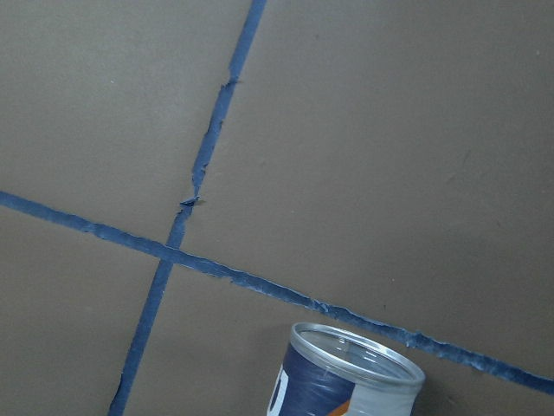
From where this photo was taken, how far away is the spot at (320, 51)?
28.5 cm

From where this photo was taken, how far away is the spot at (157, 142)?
29.0 cm

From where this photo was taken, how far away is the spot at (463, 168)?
26.7 cm

